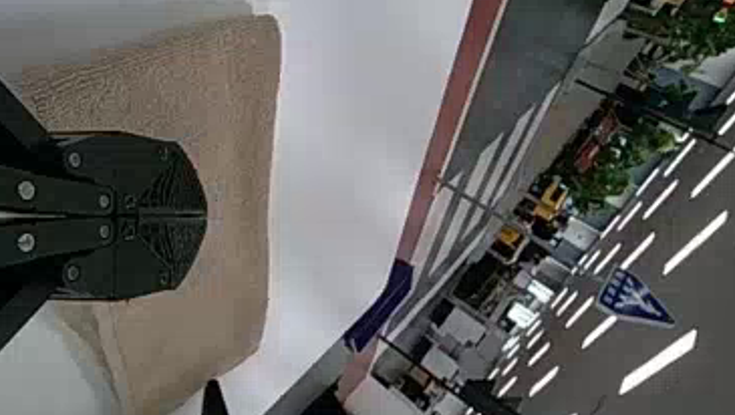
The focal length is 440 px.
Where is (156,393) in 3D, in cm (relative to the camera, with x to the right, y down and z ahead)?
(-20.9, 18.4, 41.8)

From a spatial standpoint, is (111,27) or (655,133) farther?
(655,133)

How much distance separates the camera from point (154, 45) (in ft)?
0.762

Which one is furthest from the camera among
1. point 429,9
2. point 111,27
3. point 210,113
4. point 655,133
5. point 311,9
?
point 655,133

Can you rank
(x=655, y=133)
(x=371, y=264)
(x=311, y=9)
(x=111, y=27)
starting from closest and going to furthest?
(x=111, y=27)
(x=311, y=9)
(x=371, y=264)
(x=655, y=133)

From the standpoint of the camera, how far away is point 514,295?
9.125 meters

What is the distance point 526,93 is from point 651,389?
3.227 metres

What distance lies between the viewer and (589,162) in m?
9.560

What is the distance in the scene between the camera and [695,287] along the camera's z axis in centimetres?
486.5

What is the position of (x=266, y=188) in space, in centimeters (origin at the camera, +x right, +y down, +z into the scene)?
(-8.2, -1.5, 35.1)

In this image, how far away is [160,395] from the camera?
42.6 cm

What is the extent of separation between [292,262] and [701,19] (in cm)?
871.3

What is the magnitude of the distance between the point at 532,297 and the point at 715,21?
5.563 metres

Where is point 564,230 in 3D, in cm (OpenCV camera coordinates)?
(434.1, 51.4, 972.6)

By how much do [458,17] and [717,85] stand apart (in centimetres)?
1014.3

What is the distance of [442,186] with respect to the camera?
3.777m

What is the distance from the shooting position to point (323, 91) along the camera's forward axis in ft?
1.281

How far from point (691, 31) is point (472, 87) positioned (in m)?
5.902

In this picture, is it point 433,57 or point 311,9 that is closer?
point 311,9

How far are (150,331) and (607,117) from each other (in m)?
10.715

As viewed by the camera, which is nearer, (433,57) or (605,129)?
(433,57)

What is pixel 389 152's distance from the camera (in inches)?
23.00

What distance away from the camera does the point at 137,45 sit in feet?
0.758
